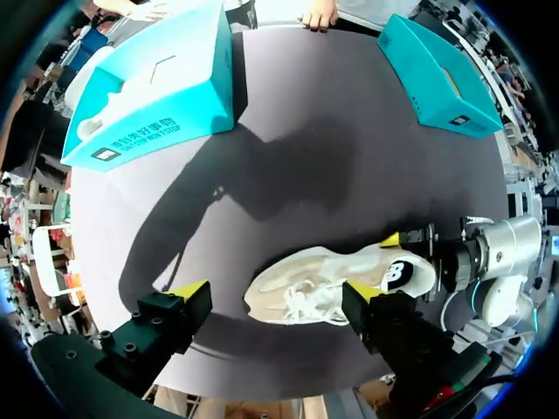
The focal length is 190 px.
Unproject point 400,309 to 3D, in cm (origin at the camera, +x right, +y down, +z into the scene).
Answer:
(5.5, 4.3, 6.1)

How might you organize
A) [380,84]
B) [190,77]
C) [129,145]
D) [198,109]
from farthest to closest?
[380,84]
[129,145]
[198,109]
[190,77]

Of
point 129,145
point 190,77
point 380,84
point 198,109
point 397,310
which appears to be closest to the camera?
point 397,310

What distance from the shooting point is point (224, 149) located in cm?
29.5

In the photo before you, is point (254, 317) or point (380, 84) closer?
point (254, 317)

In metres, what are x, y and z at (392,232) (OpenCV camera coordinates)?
(0.212, 0.035, 0.294)

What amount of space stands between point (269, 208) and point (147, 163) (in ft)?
0.875

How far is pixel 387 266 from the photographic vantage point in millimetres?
201

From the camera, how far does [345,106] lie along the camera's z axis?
0.296m

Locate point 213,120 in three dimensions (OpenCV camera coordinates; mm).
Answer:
(-101, -147, 250)

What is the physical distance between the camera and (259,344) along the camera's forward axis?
293 millimetres

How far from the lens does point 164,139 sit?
262mm

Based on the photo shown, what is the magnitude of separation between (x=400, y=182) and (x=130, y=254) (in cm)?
56.7

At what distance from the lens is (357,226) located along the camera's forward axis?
0.294 metres

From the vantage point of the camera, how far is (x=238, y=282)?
0.294 meters

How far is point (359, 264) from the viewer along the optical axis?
0.719ft

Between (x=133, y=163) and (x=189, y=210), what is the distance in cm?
18.6

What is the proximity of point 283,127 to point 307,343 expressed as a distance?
407 mm

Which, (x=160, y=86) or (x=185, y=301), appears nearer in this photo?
(x=185, y=301)

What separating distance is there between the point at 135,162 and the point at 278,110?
1.020 feet

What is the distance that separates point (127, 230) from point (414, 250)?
0.555 m

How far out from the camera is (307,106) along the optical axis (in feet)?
0.971
